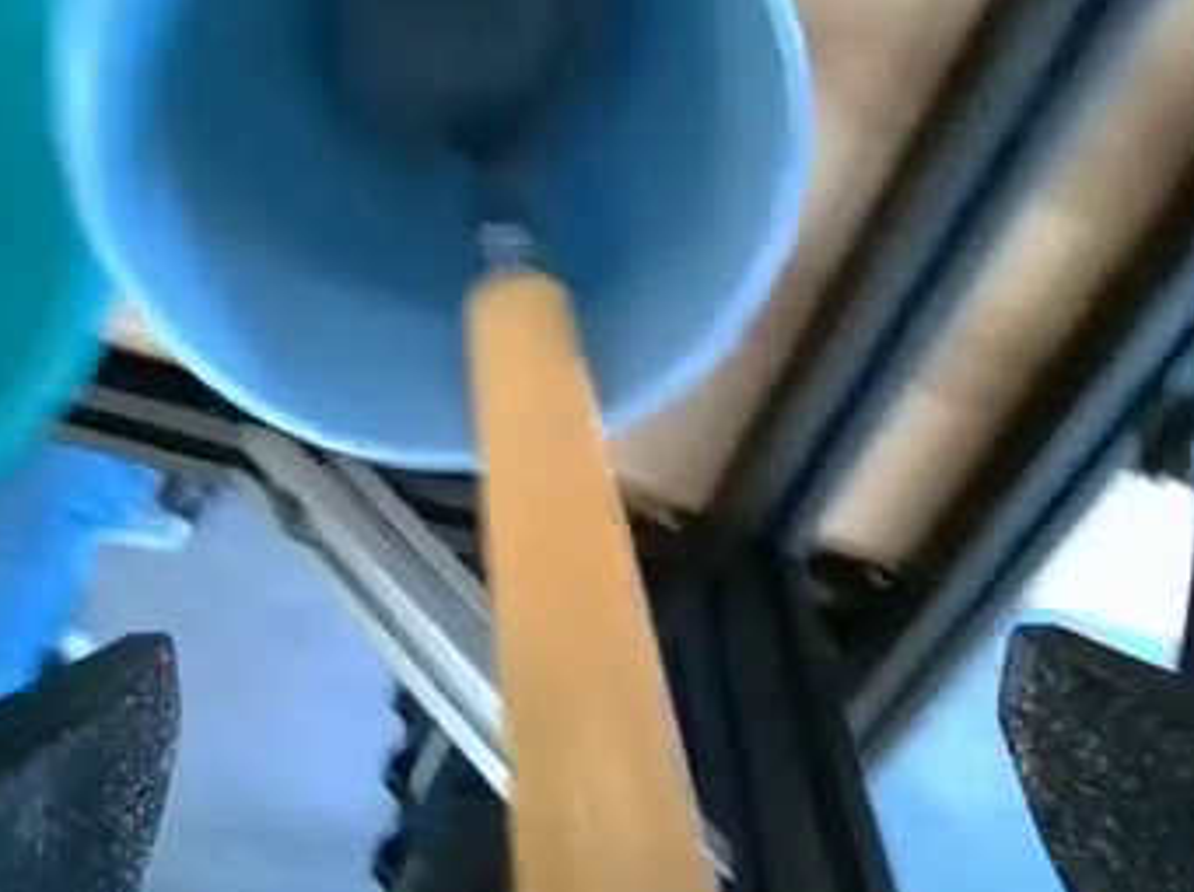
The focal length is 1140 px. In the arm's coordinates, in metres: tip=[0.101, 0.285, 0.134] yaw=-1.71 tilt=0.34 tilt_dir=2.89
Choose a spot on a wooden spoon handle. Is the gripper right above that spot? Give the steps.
Wooden spoon handle: pixel (575, 659)
Going straight down, the gripper lands at: (594, 627)
Error right in the image ≈ -0.002 m
Error up in the image ≈ -0.002 m
Image right, in the arm's axes = (cos(yaw), sin(yaw)) = (cos(-1.71), sin(-1.71)) = (-0.139, -0.990)
Image up, in the arm's axes = (-sin(yaw), cos(yaw)) = (0.990, -0.139)
Move = error right · image right + error up · image up = -0.002 · (-0.139, -0.990) + (-0.002) · (0.990, -0.139) = (-0.002, 0.002) m
New position = tip + move = (0.101, 0.285) + (-0.002, 0.002) = (0.099, 0.287) m
Distance to move = √((-0.002)² + 0.002²) = 0.003 m
Lined up (within 0.02 m)? 0.003 < 0.02, so yes
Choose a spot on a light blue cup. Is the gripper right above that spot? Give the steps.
Light blue cup: pixel (418, 138)
Going straight down, the gripper lands at: (594, 627)
Error right in the image ≈ -0.027 m
Error up in the image ≈ 0.005 m
Image right, in the arm's axes = (cos(yaw), sin(yaw)) = (cos(-1.71), sin(-1.71)) = (-0.139, -0.990)
Image up, in the arm's axes = (-sin(yaw), cos(yaw)) = (0.990, -0.139)
Move = error right · image right + error up · image up = -0.027 · (-0.139, -0.990) + 0.005 · (0.990, -0.139) = (0.009, 0.026) m
New position = tip + move = (0.101, 0.285) + (0.009, 0.026) = (0.110, 0.311) m
Distance to move = √(0.009² + 0.026²) = 0.028 m
Lined up (within 0.02 m)? 0.028 ≥ 0.02, so no
